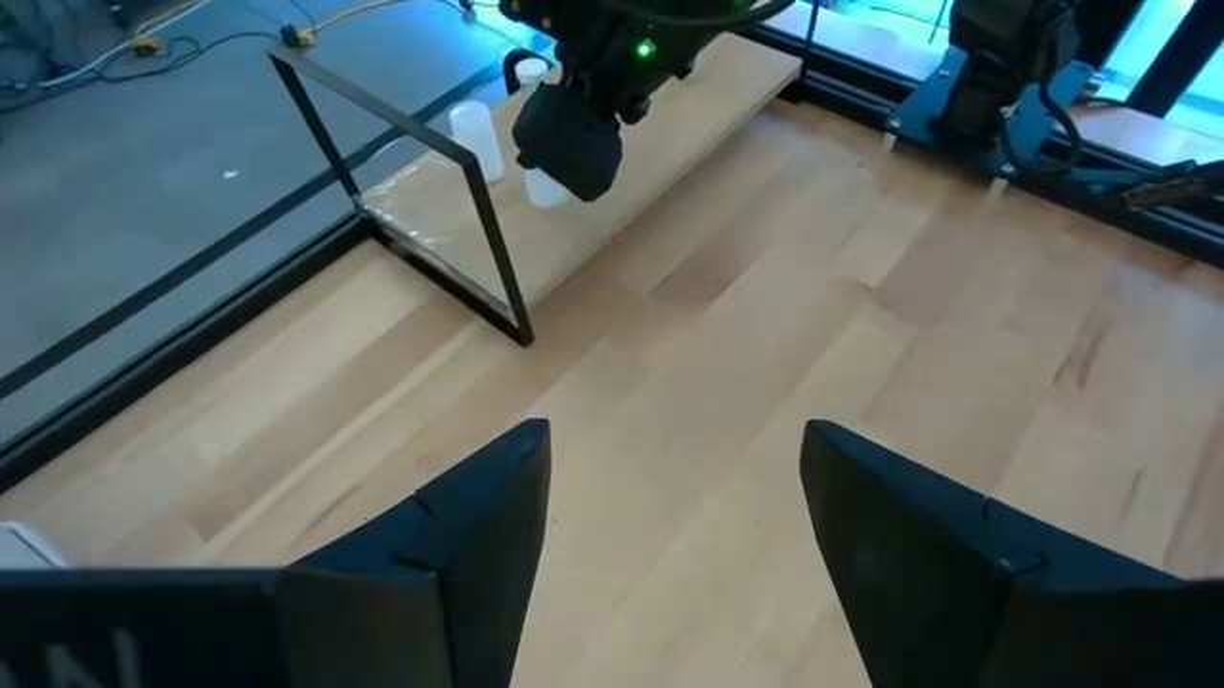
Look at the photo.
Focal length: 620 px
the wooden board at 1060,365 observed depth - 451 millimeters
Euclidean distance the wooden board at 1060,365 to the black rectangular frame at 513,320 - 404 millimeters
